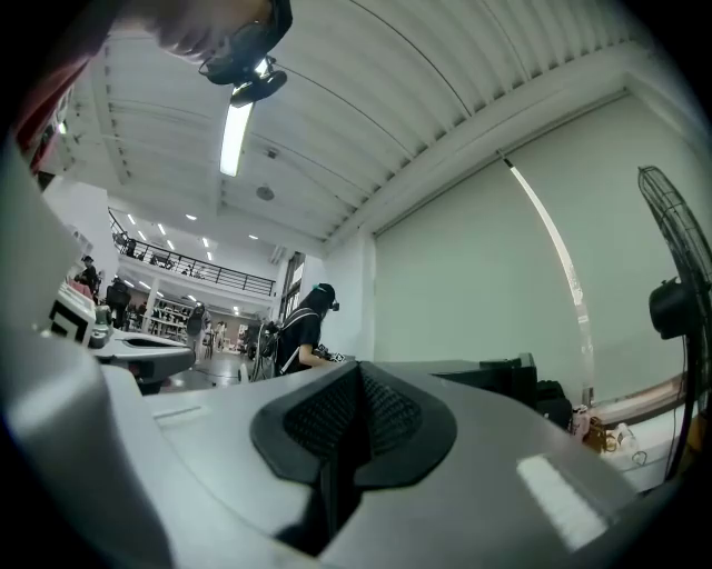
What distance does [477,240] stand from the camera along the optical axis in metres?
1.146

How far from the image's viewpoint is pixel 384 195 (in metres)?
1.825

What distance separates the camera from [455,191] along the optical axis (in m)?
1.385

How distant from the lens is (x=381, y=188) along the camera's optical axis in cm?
188.1

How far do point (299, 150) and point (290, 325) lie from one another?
167.0 centimetres

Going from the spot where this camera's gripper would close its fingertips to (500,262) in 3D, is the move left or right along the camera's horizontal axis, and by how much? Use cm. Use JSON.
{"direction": "right", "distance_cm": 101.9}

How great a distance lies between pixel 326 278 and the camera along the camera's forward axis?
2.659 metres

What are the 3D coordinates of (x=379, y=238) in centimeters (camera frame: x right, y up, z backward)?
(28.9, 53.8, -215.8)

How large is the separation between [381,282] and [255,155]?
2.011 metres

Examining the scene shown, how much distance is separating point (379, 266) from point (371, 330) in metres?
0.768

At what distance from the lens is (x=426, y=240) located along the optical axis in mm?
1553

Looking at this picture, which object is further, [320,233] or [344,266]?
[320,233]

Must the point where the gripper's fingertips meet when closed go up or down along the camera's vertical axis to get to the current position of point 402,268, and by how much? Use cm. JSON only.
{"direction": "up", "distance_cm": 16.6}

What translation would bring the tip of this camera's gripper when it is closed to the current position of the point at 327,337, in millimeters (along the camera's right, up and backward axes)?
(-395, -720, -2029)

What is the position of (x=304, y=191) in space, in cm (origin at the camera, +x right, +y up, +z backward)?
(-67.6, 110.2, -191.8)

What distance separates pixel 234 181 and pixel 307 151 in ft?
3.532

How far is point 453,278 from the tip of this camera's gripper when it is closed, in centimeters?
139.1

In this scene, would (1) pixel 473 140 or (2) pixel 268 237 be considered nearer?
(1) pixel 473 140

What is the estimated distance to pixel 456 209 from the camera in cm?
134.5

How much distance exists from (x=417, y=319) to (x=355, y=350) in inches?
28.23

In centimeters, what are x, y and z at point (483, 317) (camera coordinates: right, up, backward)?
(87.7, -26.8, -99.9)

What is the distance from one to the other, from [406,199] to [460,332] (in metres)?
1.443

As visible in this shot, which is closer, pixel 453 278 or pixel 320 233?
pixel 453 278

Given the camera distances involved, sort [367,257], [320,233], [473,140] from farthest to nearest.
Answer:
[320,233] → [367,257] → [473,140]

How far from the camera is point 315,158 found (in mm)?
1515

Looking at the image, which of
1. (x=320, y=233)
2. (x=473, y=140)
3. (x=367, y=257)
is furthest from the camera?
(x=320, y=233)

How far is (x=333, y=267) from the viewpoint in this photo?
2585mm
